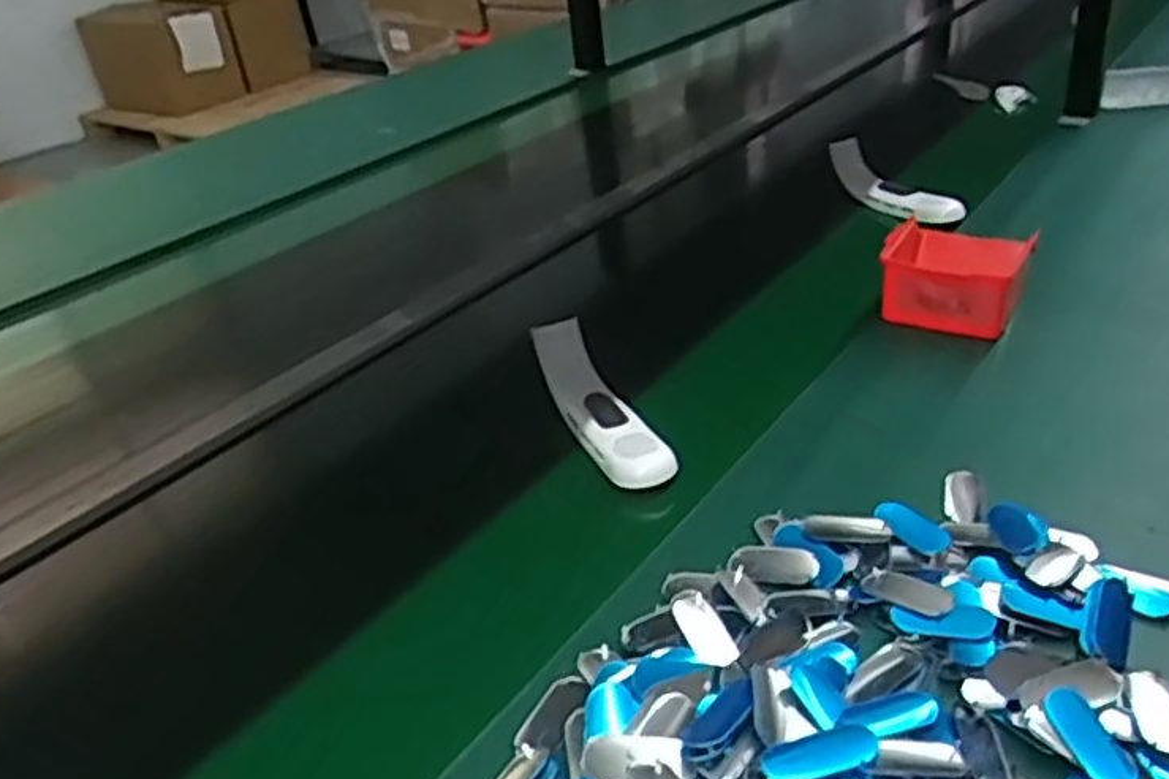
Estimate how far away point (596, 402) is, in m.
0.753
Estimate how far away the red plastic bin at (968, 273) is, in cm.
92.2
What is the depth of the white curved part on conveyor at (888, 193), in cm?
117.4
